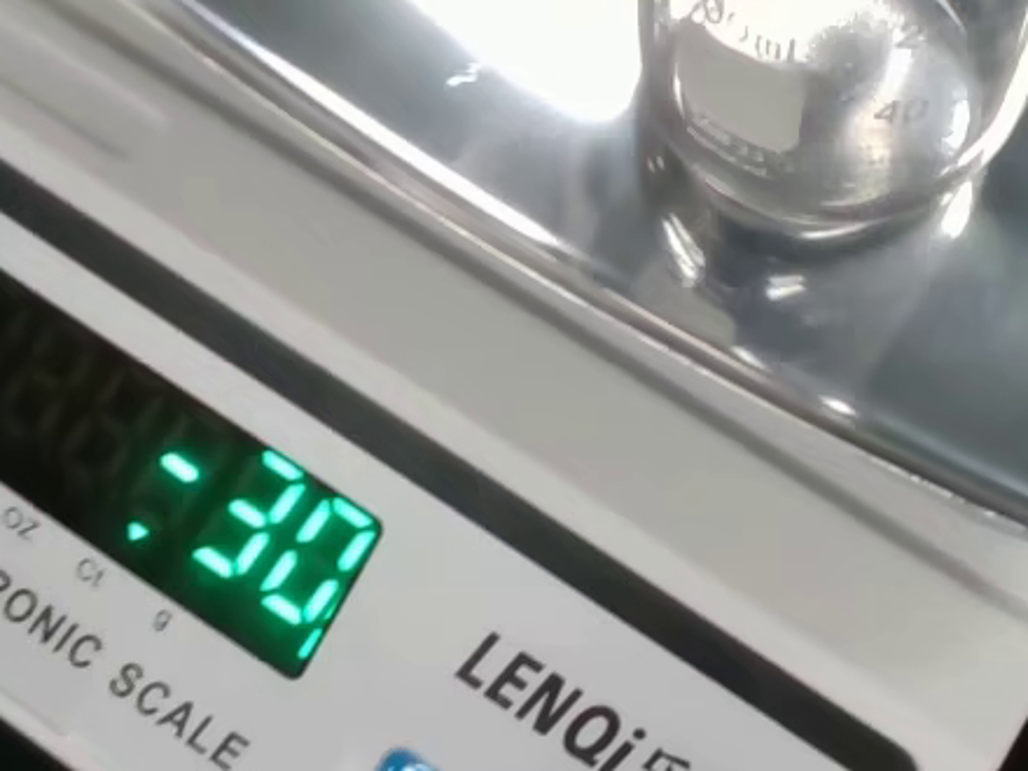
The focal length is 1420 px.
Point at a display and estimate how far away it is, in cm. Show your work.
Position in the image: (108, 449)
Endpoints: (70, 529), (167, 384)
Size in the image = √((167 − 70)² + (529 − 384)²) = 174 px
True size ≈ 2.5 cm
Distance = focal length × true size / size in the image = 1420 × 2.5 / 174 = 20.4 cm
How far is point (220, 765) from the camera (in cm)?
19.6
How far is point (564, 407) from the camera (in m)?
0.188
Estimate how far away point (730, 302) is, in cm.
17.9
